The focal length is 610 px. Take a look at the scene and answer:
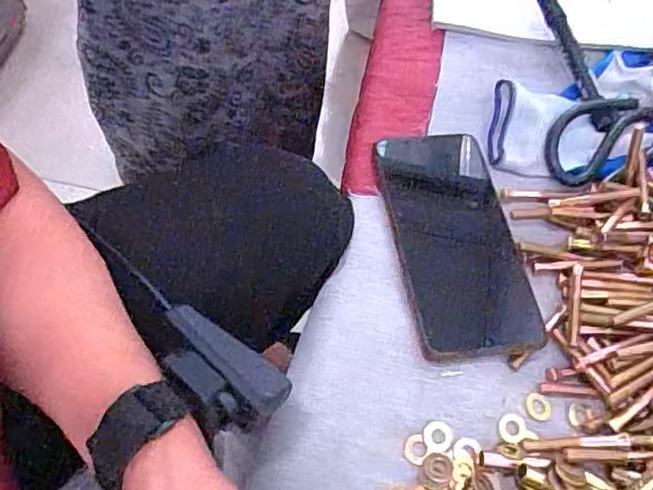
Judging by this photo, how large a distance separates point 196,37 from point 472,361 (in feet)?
1.122

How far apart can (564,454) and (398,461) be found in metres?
0.093

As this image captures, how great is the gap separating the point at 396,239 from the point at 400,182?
1.86 inches

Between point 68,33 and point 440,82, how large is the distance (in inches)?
33.30

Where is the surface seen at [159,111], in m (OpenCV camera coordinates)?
(-0.155, -0.124, 0.562)

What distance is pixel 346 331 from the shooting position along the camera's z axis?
371mm

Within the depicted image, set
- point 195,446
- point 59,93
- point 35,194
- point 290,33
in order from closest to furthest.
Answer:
point 195,446, point 35,194, point 290,33, point 59,93

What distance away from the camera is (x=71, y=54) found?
1.086 metres

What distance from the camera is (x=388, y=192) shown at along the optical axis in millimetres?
419

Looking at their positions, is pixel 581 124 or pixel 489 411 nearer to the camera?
pixel 489 411

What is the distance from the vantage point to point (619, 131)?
0.451 meters

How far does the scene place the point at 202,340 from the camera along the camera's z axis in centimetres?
30.2

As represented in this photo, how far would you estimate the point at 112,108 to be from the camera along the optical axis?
0.567 meters

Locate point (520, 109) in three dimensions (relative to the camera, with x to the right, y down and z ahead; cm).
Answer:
(14.5, -10.1, 45.5)

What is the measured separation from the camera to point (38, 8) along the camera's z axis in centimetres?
104.8

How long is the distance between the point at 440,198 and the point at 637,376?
0.161 meters

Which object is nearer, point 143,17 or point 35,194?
point 35,194

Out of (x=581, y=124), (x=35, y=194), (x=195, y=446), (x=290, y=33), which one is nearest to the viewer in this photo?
(x=195, y=446)

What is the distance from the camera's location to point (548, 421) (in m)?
0.355

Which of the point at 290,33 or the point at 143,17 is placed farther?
the point at 290,33

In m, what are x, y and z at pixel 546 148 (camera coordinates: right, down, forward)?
(0.159, -0.070, 0.441)

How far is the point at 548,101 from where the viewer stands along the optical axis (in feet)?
1.506
